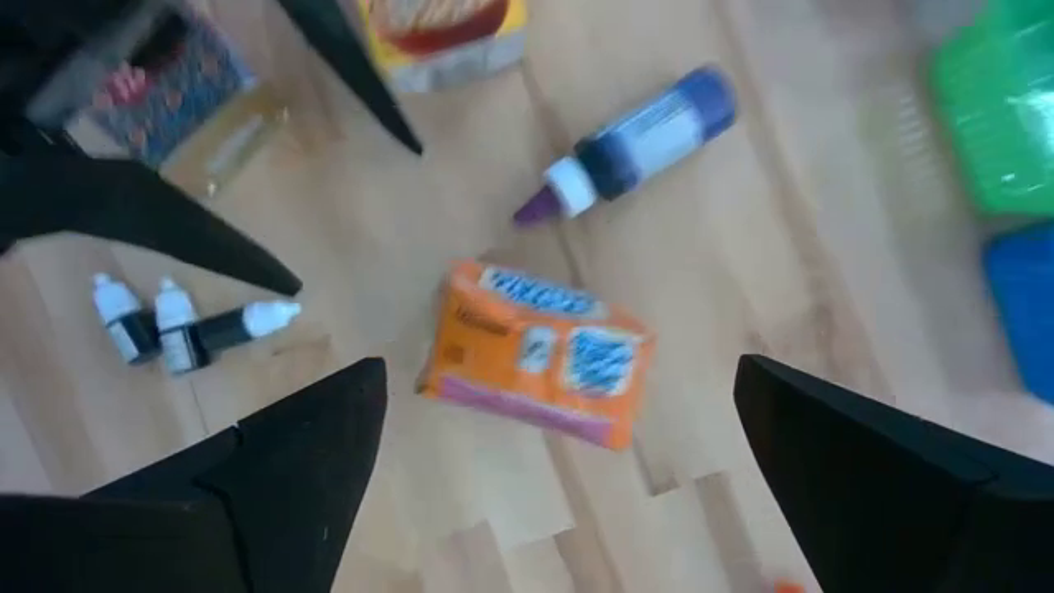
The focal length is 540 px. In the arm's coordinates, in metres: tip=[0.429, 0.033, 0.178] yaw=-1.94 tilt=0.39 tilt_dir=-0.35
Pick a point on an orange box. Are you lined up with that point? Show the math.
Orange box: pixel (539, 361)
Where the gripper would land: (562, 364)
Error right in the picture ≈ -0.007 m
Error up in the picture ≈ 0.001 m
Picture right, in the arm's axes = (cos(yaw), sin(yaw)) = (cos(-1.94), sin(-1.94)) = (-0.361, -0.933)
Picture up, in the arm's axes = (-sin(yaw), cos(yaw)) = (0.933, -0.361)
Move = error right * picture right + error up * picture up = -0.007 * (-0.361, -0.933) + 0.001 * (0.933, -0.361) = (0.003, 0.006) m
New position = tip + move = (0.429, 0.033) + (0.003, 0.006) = (0.432, 0.039) m
Distance to move = sqrt(0.003^2 + 0.006^2) = 0.007 m
Lined up (within 0.02 m)? 0.007 < 0.02, so yes
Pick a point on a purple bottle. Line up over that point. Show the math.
Purple bottle: pixel (634, 149)
Where the gripper would land: (562, 364)
Error right in the picture ≈ 0.040 m
Error up in the picture ≈ 0.093 m
Picture right, in the arm's axes = (cos(yaw), sin(yaw)) = (cos(-1.94), sin(-1.94)) = (-0.361, -0.933)
Picture up, in the arm's axes = (-sin(yaw), cos(yaw)) = (0.933, -0.361)
Move = error right * picture right + error up * picture up = 0.040 * (-0.361, -0.933) + 0.093 * (0.933, -0.361) = (0.072, -0.071) m
New position = tip + move = (0.429, 0.033) + (0.072, -0.071) = (0.501, -0.038) m
Distance to move = sqrt(0.072^2 + (-0.071)^2) = 0.101 m
Lined up before moving (within 0.02 m)? 0.101 >= 0.02, so no
